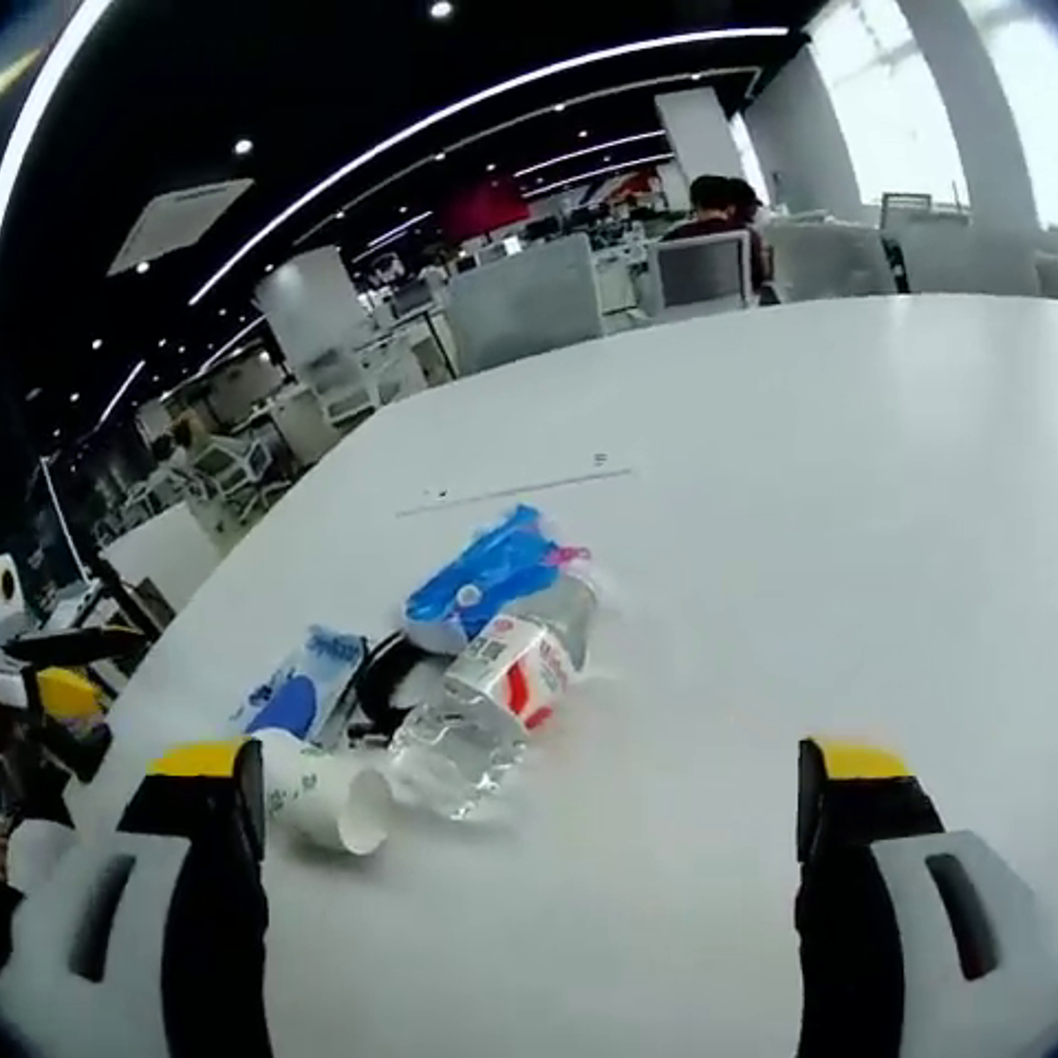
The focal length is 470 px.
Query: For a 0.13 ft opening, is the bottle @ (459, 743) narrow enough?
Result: no
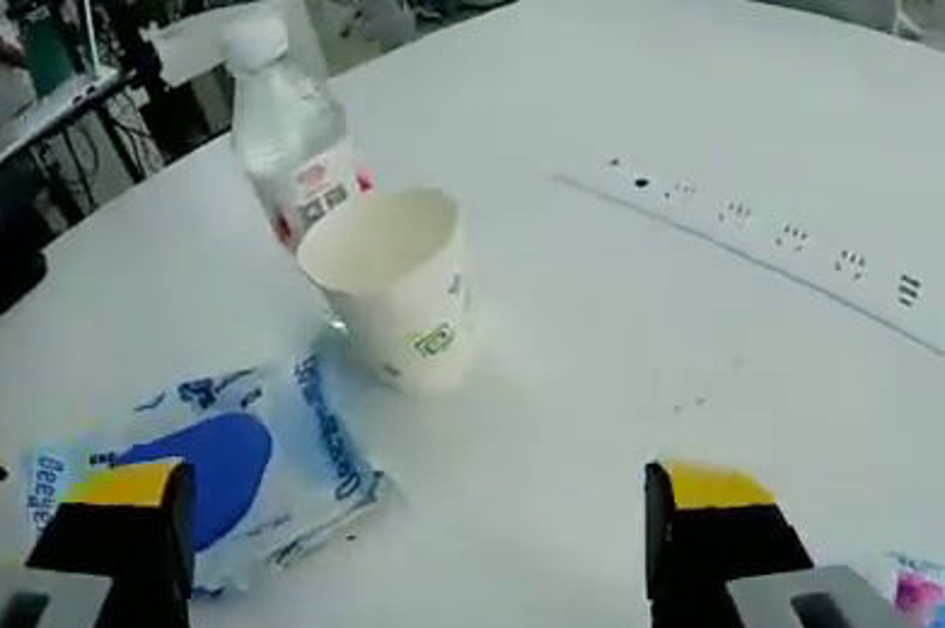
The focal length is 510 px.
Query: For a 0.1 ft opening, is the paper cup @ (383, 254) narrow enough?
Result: no
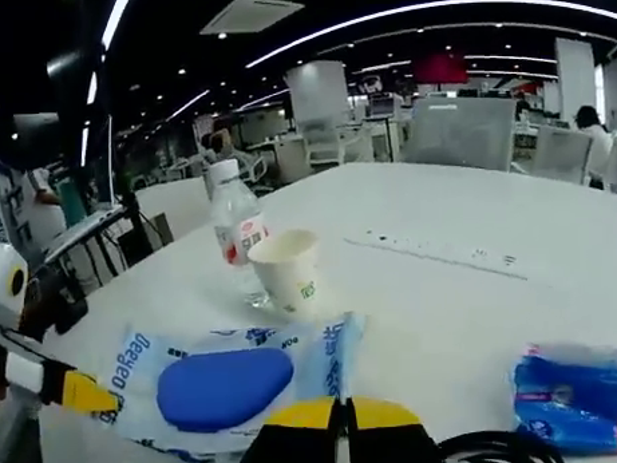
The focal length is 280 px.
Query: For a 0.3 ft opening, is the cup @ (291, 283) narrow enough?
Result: yes
